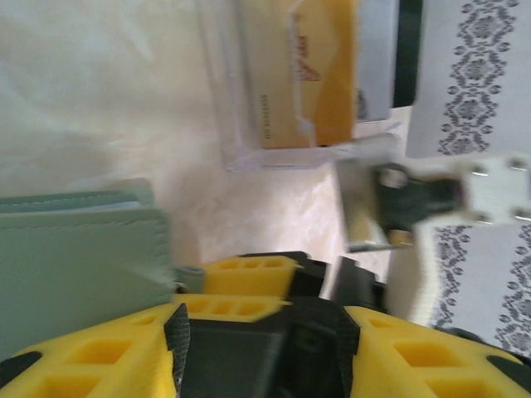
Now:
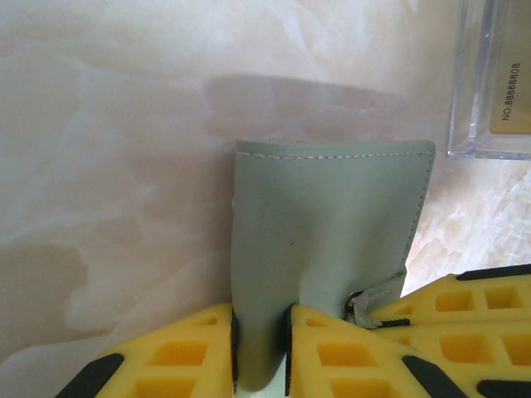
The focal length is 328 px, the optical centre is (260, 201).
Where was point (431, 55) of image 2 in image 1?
[179, 92]
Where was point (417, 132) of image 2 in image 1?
[184, 155]
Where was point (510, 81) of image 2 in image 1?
[263, 108]
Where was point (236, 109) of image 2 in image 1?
out of view
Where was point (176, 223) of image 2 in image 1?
out of view
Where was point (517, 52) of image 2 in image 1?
[262, 86]
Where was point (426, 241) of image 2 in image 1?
[226, 244]
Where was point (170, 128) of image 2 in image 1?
out of view
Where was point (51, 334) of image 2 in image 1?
out of view
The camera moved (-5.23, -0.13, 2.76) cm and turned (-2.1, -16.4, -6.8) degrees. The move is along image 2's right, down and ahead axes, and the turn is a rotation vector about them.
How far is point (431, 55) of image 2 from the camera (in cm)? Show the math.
In image 1: (179, 92)
Lens distortion: small
Corrected for the turn = (179, 92) rotated by (2.1, 16.4, 6.8) degrees = (288, 78)
Disparity in x = 288 - 431 = -143 px
Pixels from centre = 288 - 260 = 28 px
Depth = (focal length · move right - pixels from centre · move ahead) / disparity = (328 · (-5.23) - 28 · 2.76) / (-143) = (-1715.44 - 77.28) / (-143) = -1792.72 / (-143) = 12.5 cm
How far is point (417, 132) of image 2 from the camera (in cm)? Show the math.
In image 1: (184, 155)
Lens distortion: small
Corrected for the turn = (184, 155) rotated by (2.1, 16.4, 6.8) degrees = (285, 141)
Disparity in x = 285 - 417 = -132 px
Pixels from centre = 285 - 260 = 25 px
Depth = (focal length · move right - pixels from centre · move ahead) / disparity = (328 · (-5.23) - 25 · 2.76) / (-132) = (-1715.44 - 69) / (-132) = -1784.44 / (-132) = 13.5 cm
